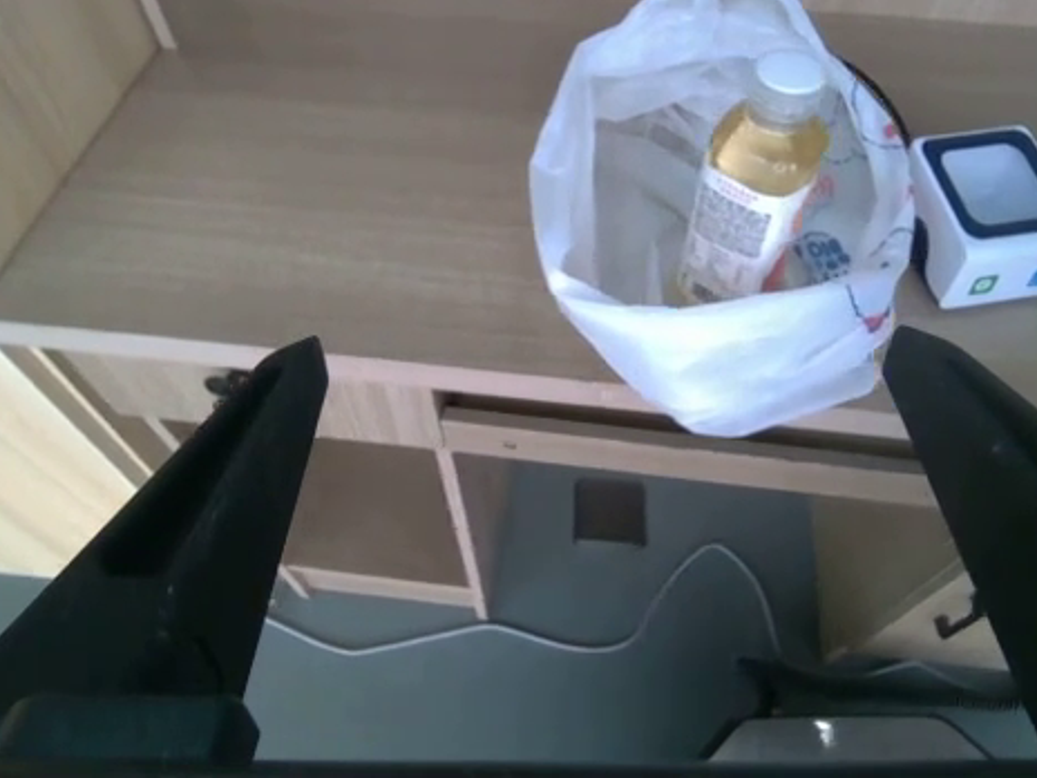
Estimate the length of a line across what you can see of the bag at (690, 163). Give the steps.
True span ~ 31.1 cm
Edge pixels: (598, 34), (856, 396)
Span in the image = sqrt((856 - 598)**2 + (396 - 34)**2) = 445 px
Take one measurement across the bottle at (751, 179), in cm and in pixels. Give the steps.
True span ~ 5.8 cm
Edge pixels: (706, 164), (805, 197)
Span in the image = sqrt((805 - 706)**2 + (197 - 164)**2) = 104 px
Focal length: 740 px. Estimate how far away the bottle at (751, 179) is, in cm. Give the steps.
Distance = focal length * true span / span in the image = 740 * 5.8 / 104 = 41.3 cm
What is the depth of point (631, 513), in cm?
118.9
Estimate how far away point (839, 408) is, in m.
0.47
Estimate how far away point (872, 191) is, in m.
0.52
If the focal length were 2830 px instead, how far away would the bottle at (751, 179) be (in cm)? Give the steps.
Distance = focal length * true span / span in the image = 2830 * 5.8 / 104 = 157.8 cm
